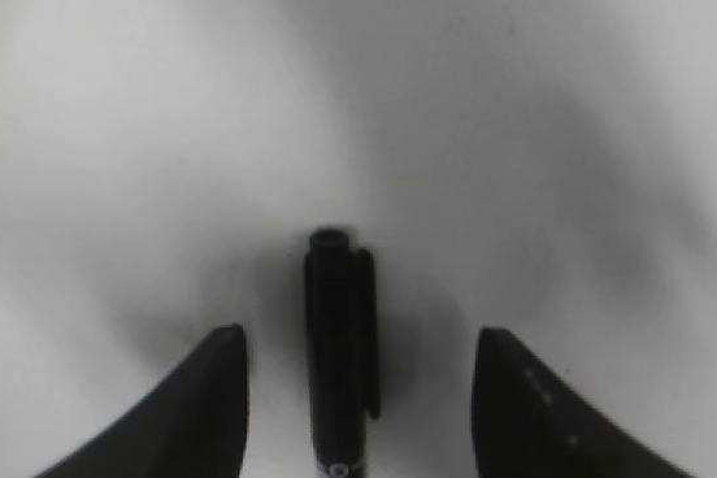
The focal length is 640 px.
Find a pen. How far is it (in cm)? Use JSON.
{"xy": [340, 308], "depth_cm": 11.9}
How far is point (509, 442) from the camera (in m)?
0.098
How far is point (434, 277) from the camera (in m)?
0.126
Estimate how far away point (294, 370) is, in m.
0.134
